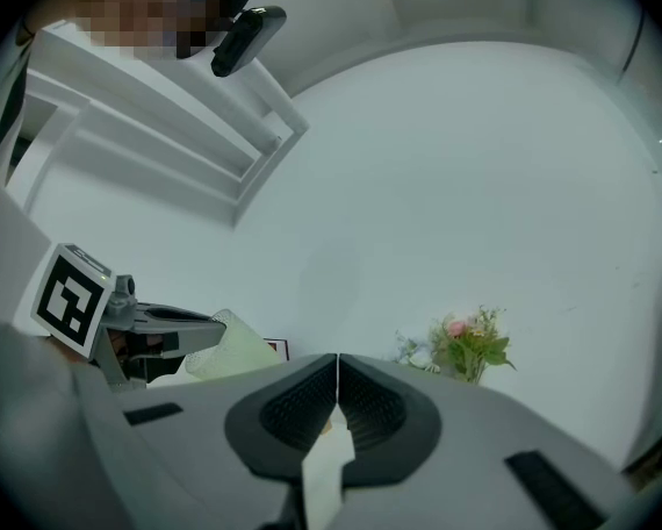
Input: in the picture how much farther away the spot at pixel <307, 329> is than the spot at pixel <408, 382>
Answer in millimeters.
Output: 507
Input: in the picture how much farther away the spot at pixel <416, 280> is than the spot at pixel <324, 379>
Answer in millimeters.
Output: 352
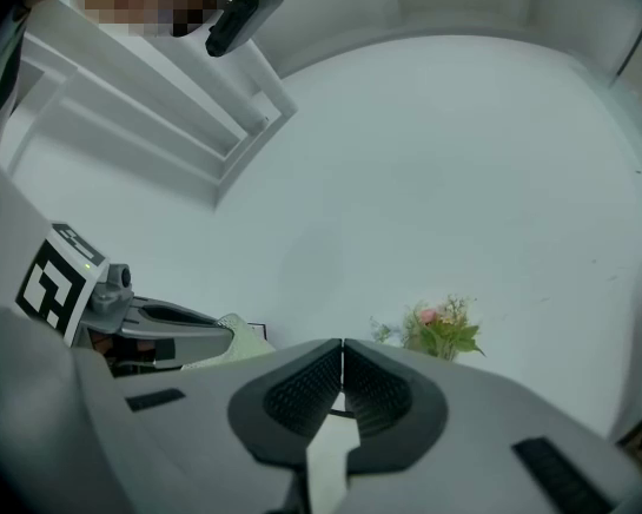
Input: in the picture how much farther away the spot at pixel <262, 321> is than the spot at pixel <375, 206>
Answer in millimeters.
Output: 122
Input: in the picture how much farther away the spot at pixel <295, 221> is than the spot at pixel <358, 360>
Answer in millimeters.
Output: 547
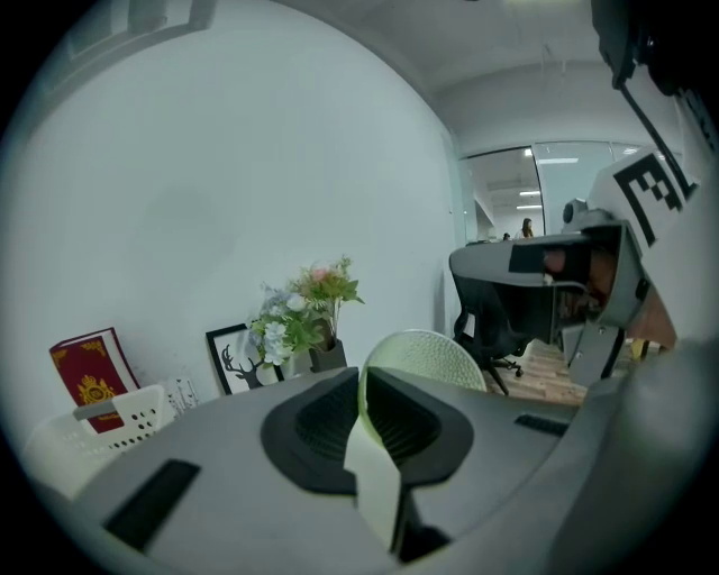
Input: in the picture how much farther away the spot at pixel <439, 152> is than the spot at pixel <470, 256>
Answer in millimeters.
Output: 1124
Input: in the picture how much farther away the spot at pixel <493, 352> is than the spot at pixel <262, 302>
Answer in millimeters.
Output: 528
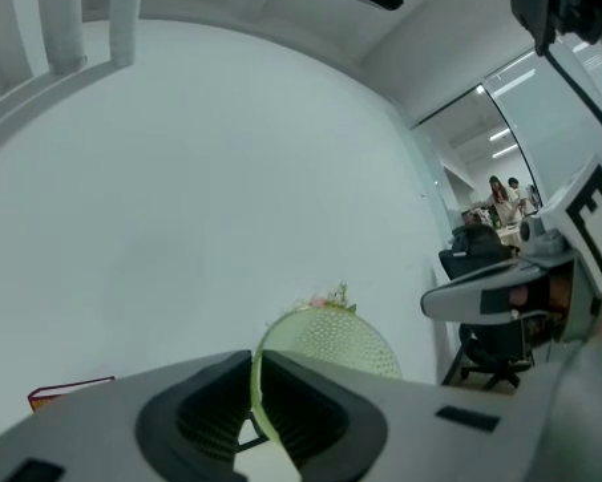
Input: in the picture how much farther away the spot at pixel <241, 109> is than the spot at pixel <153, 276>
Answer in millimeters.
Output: 291
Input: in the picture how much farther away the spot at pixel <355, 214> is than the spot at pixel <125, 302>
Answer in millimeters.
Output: 542
